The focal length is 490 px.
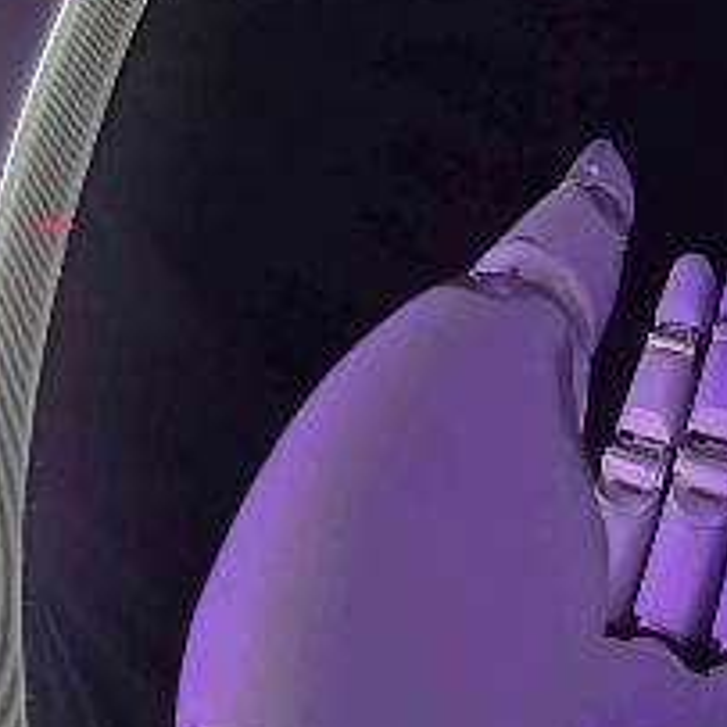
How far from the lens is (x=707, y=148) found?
527 mm

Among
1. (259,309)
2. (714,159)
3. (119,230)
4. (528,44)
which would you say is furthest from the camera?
(119,230)

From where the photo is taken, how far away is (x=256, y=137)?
0.930 metres

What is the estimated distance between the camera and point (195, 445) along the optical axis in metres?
0.898

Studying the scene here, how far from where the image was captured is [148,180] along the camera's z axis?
42.07 inches

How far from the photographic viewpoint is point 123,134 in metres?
1.156

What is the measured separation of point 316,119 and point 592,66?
48.2 centimetres

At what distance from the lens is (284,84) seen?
91.8 cm

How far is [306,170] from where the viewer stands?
856 millimetres

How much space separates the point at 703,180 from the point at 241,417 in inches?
30.58

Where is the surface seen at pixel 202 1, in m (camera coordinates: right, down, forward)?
(-0.447, -0.697, 1.114)

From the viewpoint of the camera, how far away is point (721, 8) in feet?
1.742

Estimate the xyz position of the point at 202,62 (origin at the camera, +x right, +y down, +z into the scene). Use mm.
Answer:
(-399, -533, 1059)

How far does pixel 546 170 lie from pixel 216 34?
32.79 inches

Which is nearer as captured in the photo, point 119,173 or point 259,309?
point 259,309

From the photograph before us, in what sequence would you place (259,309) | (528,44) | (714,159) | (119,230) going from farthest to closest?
1. (119,230)
2. (259,309)
3. (528,44)
4. (714,159)

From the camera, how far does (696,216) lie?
1.693 feet

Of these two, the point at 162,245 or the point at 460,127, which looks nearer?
the point at 460,127

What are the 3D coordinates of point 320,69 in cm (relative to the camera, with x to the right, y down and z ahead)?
(-10.1, -43.4, 88.2)

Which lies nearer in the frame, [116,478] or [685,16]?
[685,16]

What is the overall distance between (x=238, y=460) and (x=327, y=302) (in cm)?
26.5

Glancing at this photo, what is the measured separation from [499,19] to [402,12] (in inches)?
7.42

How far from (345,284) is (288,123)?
0.303 m
